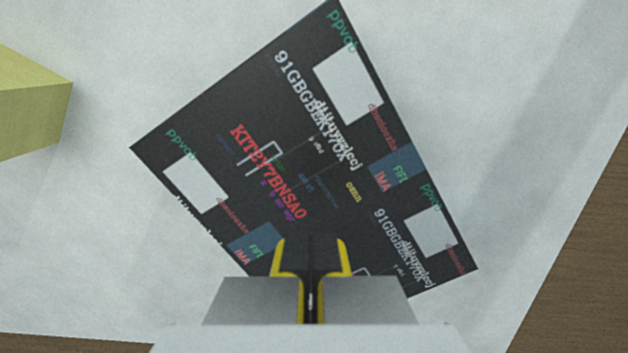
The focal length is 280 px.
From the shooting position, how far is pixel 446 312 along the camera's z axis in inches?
11.21

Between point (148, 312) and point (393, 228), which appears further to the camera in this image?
point (148, 312)

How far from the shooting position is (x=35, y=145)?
0.656 ft

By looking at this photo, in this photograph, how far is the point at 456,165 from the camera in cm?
22.0

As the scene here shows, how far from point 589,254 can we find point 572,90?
1.288 metres

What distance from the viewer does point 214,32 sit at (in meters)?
0.187

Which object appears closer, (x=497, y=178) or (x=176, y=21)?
(x=176, y=21)

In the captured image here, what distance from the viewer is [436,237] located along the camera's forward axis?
5.96 inches

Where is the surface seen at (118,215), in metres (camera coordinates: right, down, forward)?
(-0.174, 0.034, 0.246)

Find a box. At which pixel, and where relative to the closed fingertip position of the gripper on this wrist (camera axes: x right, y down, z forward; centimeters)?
[308, 161], offset (-0.1, -4.2, 2.5)

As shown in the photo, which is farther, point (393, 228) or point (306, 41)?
point (393, 228)

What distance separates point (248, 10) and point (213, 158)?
0.359 ft

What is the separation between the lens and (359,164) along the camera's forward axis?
135mm

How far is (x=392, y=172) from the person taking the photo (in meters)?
0.136

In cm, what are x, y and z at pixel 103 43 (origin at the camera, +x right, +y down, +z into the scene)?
(-14.5, -9.1, 19.1)

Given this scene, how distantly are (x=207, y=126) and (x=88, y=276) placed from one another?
0.259 m

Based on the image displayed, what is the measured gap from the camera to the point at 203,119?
12.8 cm

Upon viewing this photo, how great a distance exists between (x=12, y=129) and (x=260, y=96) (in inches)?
6.90
